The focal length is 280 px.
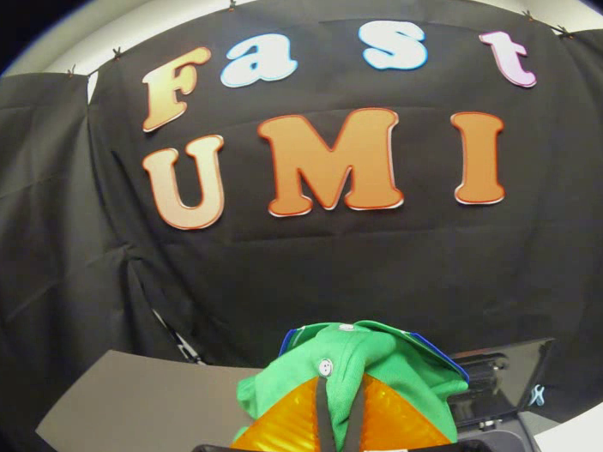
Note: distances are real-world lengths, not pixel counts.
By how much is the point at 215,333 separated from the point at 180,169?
2.299 feet

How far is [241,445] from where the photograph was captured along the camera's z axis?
0.06 metres

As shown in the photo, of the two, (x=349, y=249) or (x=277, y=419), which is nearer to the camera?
(x=277, y=419)

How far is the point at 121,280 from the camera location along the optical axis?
86.8 cm

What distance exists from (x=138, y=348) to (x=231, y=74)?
1.18 metres

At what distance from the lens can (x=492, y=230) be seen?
0.68 m

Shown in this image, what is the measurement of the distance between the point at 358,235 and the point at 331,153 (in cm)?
27.2

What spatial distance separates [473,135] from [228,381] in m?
0.89

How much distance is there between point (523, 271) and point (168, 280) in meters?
1.25

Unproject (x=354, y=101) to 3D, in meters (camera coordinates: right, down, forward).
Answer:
(0.132, -0.403, 0.688)

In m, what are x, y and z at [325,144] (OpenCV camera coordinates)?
(0.059, -0.258, 0.729)

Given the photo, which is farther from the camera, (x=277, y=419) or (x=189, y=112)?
(x=189, y=112)

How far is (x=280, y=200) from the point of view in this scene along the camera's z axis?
0.79 metres

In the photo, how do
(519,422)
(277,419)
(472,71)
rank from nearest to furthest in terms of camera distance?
1. (277,419)
2. (519,422)
3. (472,71)

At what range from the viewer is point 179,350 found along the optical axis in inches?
38.32

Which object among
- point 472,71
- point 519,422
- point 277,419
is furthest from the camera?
point 472,71

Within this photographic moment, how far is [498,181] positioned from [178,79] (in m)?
1.08

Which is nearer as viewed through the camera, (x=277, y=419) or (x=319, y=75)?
(x=277, y=419)

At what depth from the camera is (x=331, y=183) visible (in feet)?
2.46

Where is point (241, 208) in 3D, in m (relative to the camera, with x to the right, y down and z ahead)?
(-0.180, -0.061, 0.814)

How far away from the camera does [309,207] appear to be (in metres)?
0.78

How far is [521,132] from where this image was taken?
23.77 inches

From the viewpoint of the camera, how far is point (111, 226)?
2.824 feet
